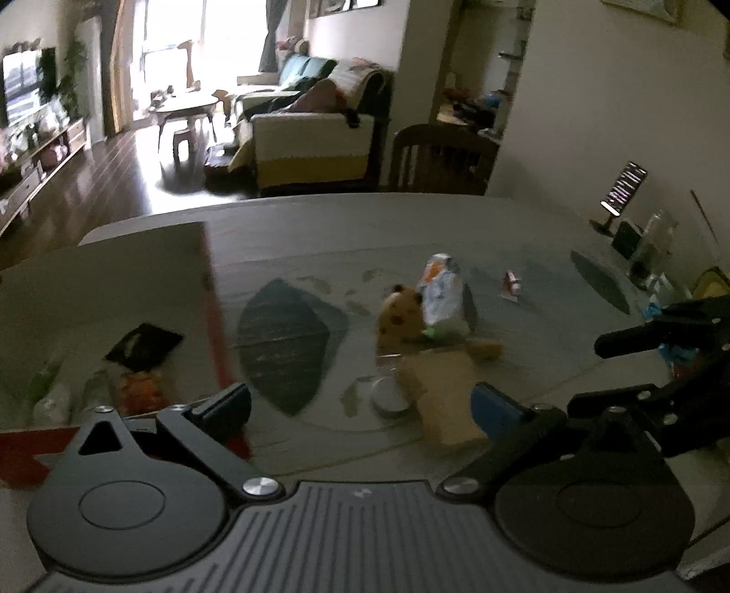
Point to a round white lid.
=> (386, 395)
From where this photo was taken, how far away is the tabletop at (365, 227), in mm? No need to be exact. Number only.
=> 545
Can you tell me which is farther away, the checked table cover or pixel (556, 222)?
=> not in the image
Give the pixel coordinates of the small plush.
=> (397, 314)
